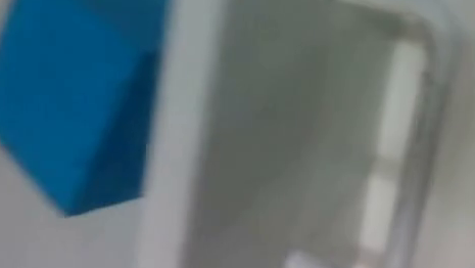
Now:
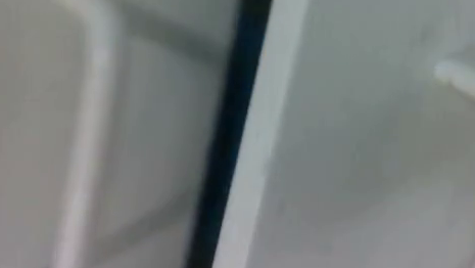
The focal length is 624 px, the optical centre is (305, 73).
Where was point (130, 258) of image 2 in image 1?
out of view
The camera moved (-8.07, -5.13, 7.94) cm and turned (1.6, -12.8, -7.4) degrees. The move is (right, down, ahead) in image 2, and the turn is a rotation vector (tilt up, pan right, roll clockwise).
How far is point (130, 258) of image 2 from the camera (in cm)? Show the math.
Same point in image 1: out of view, so can't triangulate
Estimated depth ≈ 14.6 cm
